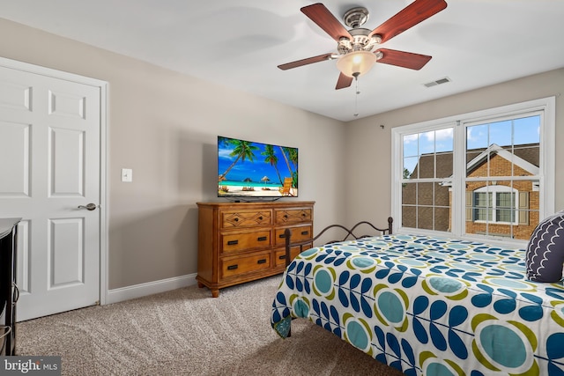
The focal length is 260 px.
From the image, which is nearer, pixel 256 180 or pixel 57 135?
pixel 57 135

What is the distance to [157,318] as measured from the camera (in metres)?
2.24

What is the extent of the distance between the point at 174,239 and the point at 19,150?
59.2 inches

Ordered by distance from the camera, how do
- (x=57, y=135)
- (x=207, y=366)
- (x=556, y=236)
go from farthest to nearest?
1. (x=57, y=135)
2. (x=207, y=366)
3. (x=556, y=236)

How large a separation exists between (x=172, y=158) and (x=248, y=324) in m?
1.89

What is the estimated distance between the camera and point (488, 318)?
1079 millimetres

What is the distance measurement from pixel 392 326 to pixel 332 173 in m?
3.42

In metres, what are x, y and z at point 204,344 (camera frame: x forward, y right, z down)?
(1.86, -0.55, 1.11)

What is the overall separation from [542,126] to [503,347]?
3080mm

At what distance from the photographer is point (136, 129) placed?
8.79 feet

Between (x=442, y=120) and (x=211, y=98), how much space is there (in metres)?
3.13

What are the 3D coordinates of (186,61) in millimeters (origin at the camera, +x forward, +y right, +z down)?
(2686, -982, -1303)

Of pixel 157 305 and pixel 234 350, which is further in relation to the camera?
pixel 157 305

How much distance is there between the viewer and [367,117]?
454 cm

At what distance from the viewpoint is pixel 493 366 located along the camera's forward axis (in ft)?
3.41

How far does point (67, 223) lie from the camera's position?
2336mm

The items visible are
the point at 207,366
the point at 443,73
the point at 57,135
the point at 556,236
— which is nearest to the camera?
the point at 556,236

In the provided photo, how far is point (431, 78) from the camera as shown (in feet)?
9.97

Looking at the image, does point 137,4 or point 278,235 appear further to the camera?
point 278,235

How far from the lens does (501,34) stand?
85.4 inches

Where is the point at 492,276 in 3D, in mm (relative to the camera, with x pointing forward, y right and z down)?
(1381, 1110, 470)

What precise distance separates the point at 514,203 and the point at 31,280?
5063mm

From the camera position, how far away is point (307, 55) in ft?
8.30
